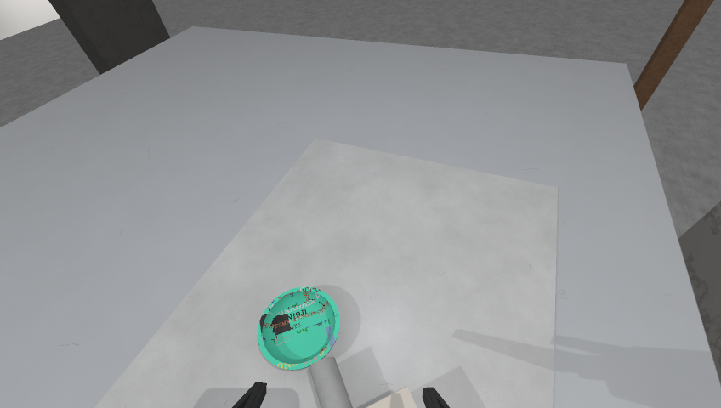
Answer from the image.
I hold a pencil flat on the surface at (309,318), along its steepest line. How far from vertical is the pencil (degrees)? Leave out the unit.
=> 90
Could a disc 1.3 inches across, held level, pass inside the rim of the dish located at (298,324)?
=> yes
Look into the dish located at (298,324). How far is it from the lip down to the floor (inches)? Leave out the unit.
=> 0.5
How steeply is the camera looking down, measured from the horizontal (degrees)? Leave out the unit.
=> 48
